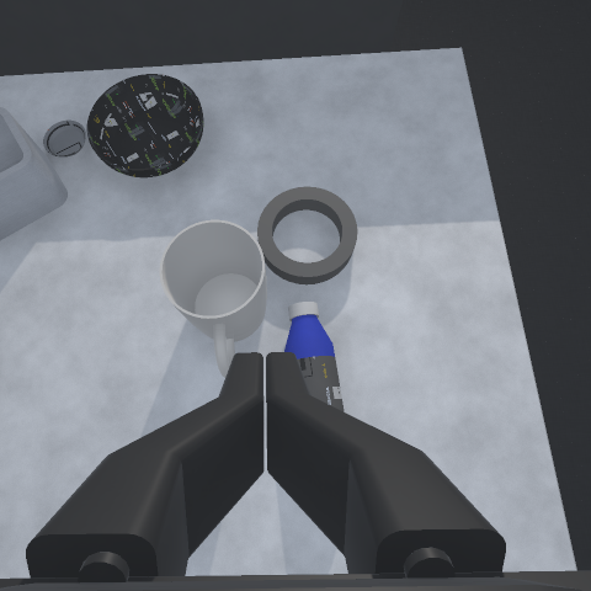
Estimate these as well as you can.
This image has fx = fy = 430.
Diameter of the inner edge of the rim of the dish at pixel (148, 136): 133 mm
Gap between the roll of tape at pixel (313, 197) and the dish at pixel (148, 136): 112 mm
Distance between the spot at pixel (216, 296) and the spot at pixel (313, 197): 153 mm
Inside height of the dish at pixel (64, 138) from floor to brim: 8 mm
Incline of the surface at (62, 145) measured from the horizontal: 0 degrees
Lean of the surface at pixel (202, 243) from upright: 1 degree
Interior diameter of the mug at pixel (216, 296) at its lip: 84 mm
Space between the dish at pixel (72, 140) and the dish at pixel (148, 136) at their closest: 16 mm
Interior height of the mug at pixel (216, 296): 113 mm
